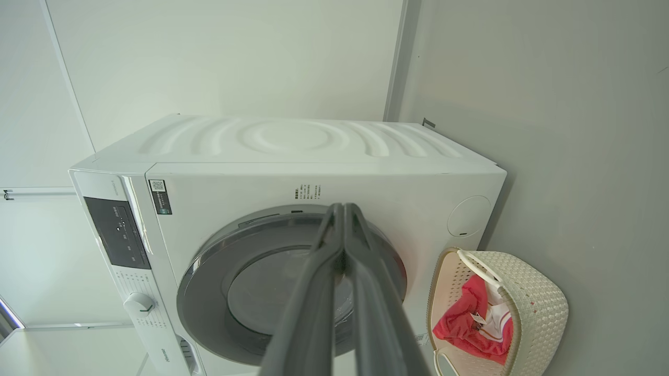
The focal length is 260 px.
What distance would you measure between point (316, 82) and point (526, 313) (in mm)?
807

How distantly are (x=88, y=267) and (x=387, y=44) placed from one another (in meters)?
1.386

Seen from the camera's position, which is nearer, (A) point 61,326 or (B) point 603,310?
(B) point 603,310

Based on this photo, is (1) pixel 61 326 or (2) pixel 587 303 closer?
(2) pixel 587 303

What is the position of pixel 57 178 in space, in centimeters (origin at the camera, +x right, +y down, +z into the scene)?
(-88.8, -2.8, 78.5)

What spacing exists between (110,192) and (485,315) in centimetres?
66.0

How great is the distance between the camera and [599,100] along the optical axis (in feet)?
1.086

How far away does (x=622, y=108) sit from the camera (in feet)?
0.993

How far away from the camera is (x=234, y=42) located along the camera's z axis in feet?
2.498

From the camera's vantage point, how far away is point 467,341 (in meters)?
0.465

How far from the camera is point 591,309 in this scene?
351 mm

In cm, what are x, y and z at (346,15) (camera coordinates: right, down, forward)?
(3.9, -53.5, 79.6)

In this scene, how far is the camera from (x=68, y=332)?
1.068 m

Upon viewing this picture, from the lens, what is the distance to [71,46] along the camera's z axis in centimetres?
67.6

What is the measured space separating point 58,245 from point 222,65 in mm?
892

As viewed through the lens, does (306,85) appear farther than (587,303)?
Yes

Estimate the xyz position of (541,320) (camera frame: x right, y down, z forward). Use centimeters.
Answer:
(30.2, 19.5, 36.3)

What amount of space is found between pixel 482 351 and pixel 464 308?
0.079 meters

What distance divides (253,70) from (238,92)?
0.277 ft

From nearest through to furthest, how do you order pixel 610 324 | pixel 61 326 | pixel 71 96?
pixel 610 324, pixel 71 96, pixel 61 326

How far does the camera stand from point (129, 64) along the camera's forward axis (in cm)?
72.3

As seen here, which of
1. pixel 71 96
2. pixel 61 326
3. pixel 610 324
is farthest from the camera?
pixel 61 326

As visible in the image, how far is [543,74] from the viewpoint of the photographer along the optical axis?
16.09 inches
